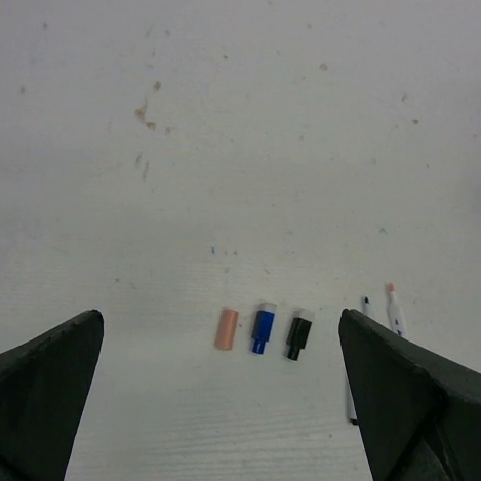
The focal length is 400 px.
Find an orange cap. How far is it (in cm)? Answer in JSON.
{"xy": [229, 315], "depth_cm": 31.2}
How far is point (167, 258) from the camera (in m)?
0.315
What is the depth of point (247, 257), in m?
0.331
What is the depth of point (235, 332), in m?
0.316
